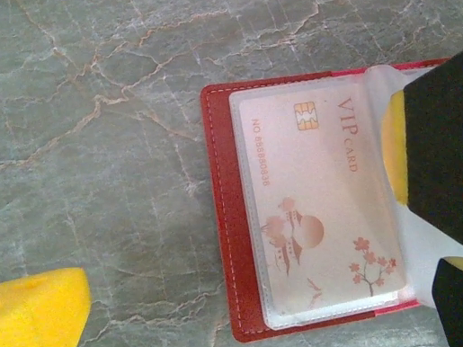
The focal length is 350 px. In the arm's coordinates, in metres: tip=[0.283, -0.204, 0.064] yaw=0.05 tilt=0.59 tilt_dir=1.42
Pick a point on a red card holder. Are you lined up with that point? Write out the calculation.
Red card holder: at (220, 199)
Spot straight below the gripper: (246, 248)
Offset right in the picture ≈ -0.010 m
Offset up in the picture ≈ 0.020 m
Picture right, in the arm's axes = (cos(yaw), sin(yaw)) = (cos(0.05), sin(0.05)) = (0.999, 0.050)
Picture up, in the arm's axes = (-sin(yaw), cos(yaw)) = (-0.050, 0.999)
Move = offset right * picture right + offset up * picture up = -0.010 * (0.999, 0.050) + 0.020 * (-0.050, 0.999) = (-0.011, 0.019) m
Goal = tip + move = (0.283, -0.204) + (-0.011, 0.019) = (0.272, -0.185) m
Length of the move = sqrt((-0.011)^2 + 0.019^2) = 0.022 m
Lined up (within 0.02 m)? 0.022 >= 0.02, so no
